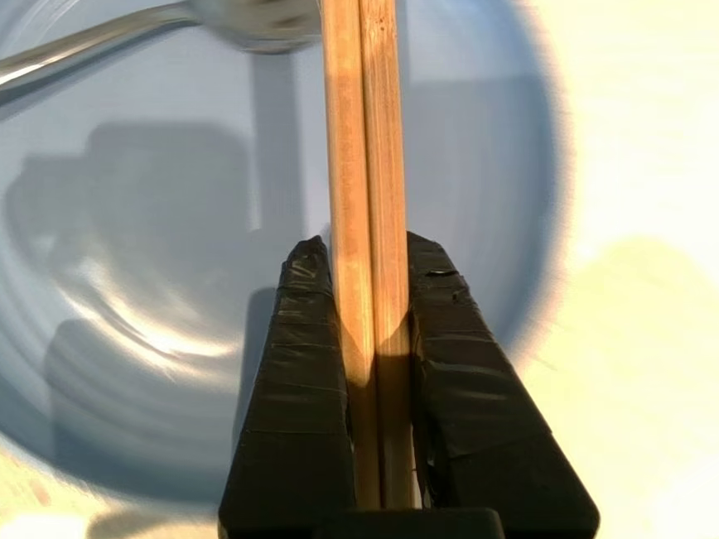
The depth of point (509, 136) is 18.6 cm.
Point (244, 196) and the light-blue round dish located at (114, 267) sit about 4.7 cm from each other.
Of the light-blue round dish located at (114, 267) and point (698, 81), the one in front from the camera's view is the light-blue round dish located at (114, 267).
When point (645, 37) and point (244, 196) are compared by distance to the camera, the closer is point (244, 196).
